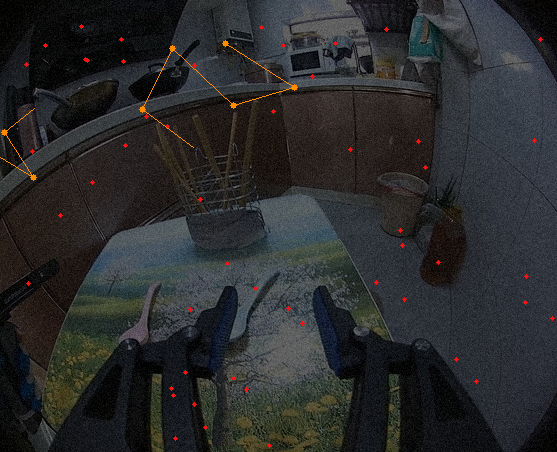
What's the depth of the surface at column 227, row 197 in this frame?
About 13.9 in from the camera.
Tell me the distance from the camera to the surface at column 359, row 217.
It's roughly 47.8 in from the lens.
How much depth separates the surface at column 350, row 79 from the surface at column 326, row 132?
Close to 10.7 in.
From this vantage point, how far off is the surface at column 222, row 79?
52.5 in or so.
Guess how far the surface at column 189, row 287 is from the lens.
The camera is 12.9 in from the surface at column 189, row 287.
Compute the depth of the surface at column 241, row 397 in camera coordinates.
Approximately 7.1 in.
